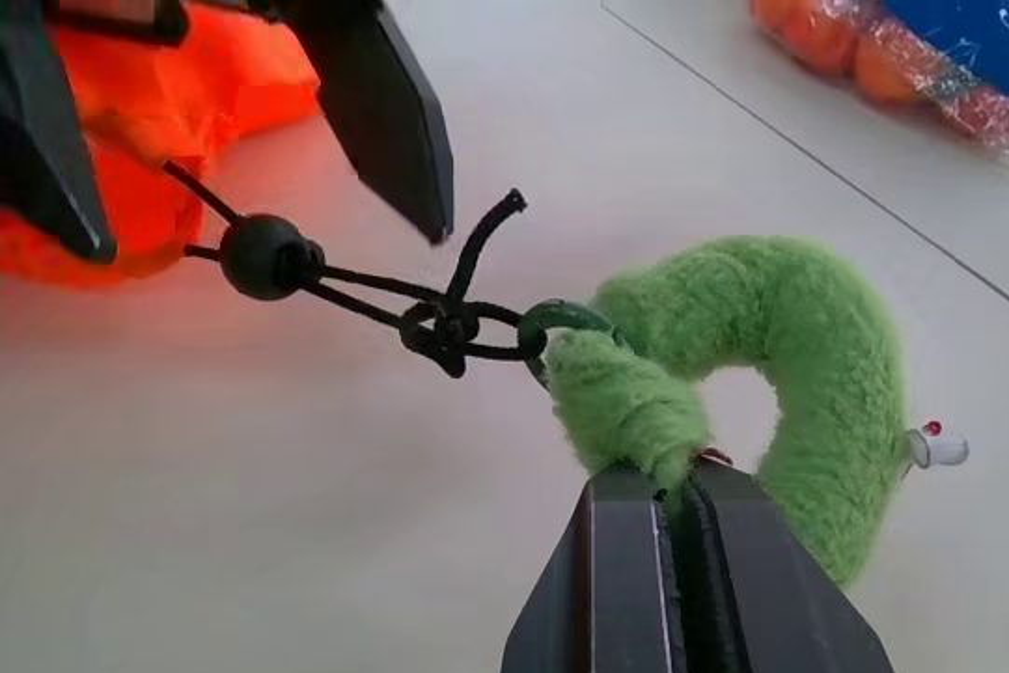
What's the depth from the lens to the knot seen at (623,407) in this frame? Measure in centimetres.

9.8 cm

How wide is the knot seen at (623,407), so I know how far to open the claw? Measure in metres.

0.017 m

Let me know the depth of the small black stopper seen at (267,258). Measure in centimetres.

15.8 cm

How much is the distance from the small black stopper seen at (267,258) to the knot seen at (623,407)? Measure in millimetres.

101 mm

